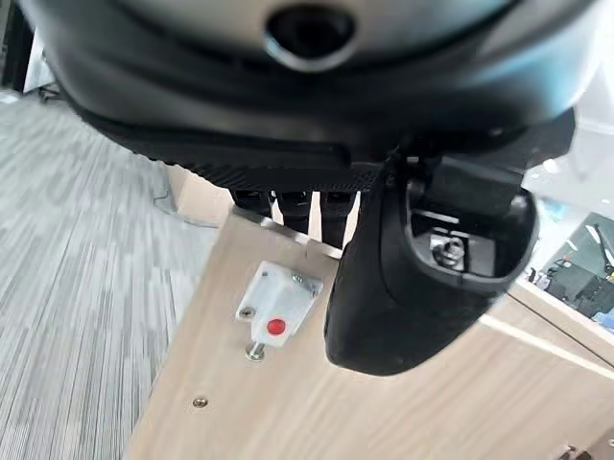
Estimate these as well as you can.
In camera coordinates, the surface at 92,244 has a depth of 113.6 cm.
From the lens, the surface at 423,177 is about 5.2 cm away.
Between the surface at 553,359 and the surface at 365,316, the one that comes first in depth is the surface at 365,316.
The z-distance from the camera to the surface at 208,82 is 4.7 cm.
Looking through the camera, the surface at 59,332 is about 78.7 cm away.
